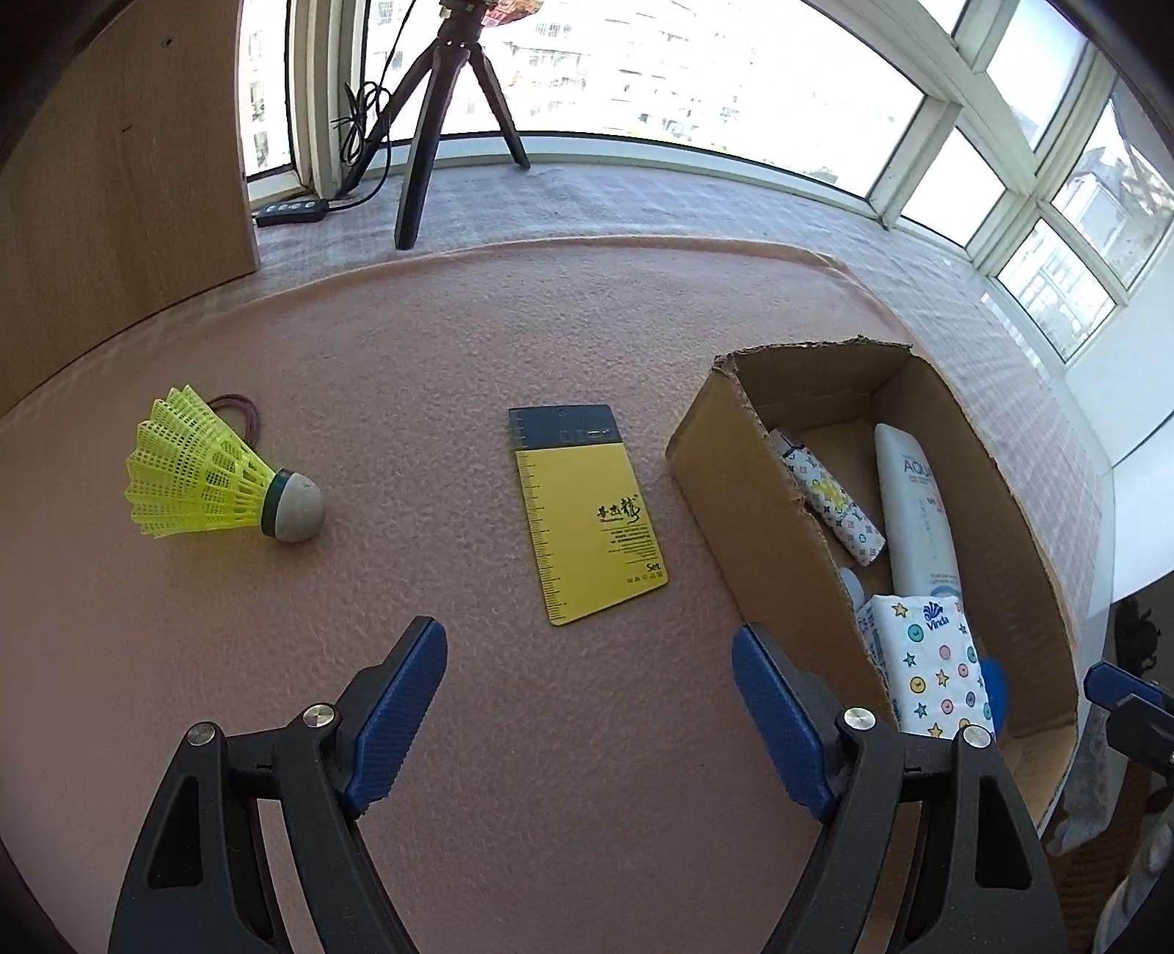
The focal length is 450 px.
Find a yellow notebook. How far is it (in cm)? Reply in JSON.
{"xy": [596, 551], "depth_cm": 17.8}
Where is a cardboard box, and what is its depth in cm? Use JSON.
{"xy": [776, 555], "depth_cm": 14.4}
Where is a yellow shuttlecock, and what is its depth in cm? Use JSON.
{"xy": [202, 498], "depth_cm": 11.8}
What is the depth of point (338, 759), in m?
0.062
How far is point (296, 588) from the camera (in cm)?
14.5
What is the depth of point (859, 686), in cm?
11.4
